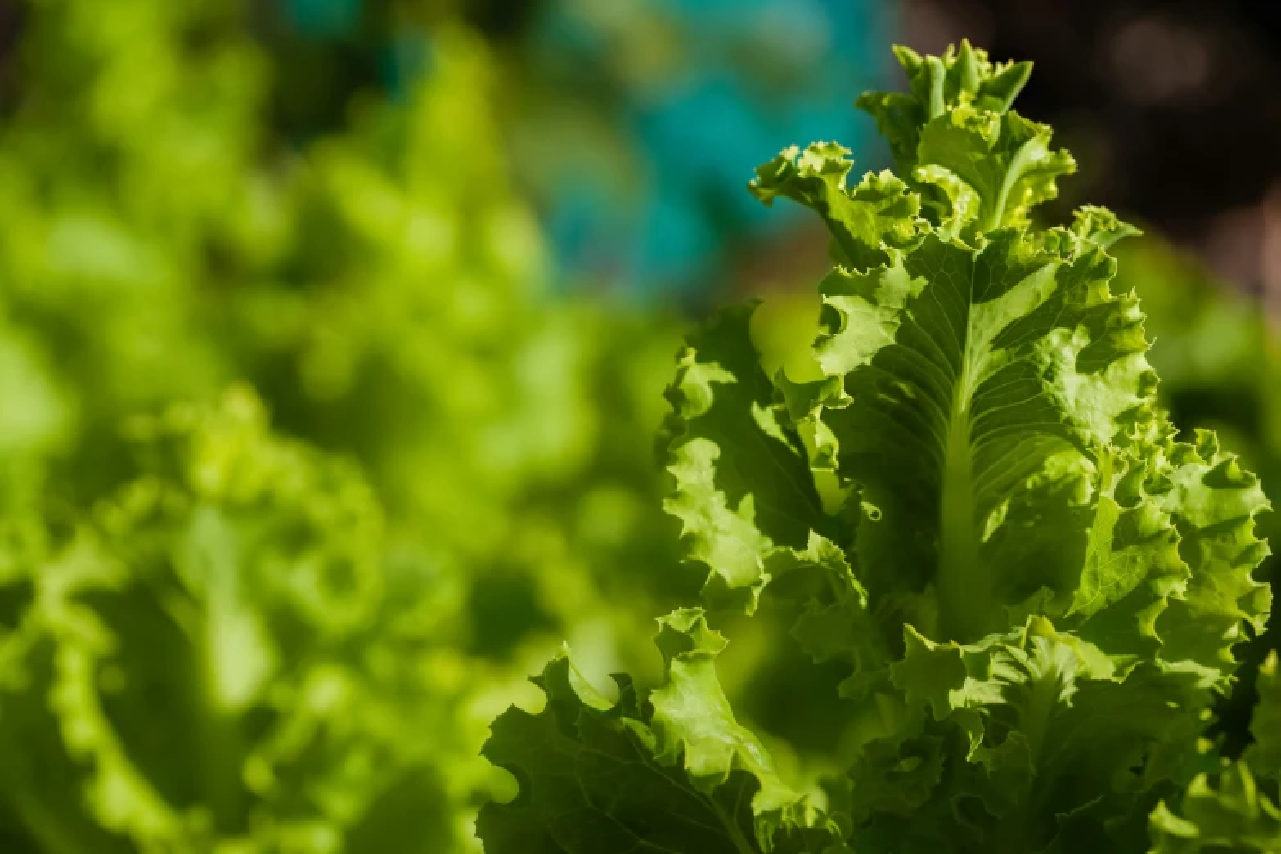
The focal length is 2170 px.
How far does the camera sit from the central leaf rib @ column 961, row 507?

I'd say 55.0 cm.

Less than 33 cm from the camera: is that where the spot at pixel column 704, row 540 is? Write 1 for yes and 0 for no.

0

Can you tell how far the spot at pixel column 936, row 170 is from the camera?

Roughly 52.7 cm from the viewpoint.

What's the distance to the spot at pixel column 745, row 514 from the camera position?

The camera is 54.8 cm from the spot at pixel column 745, row 514.

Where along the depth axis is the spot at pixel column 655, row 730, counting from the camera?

It's 52.3 cm away.

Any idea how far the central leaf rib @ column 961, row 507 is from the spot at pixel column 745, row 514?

I get 5.5 cm.

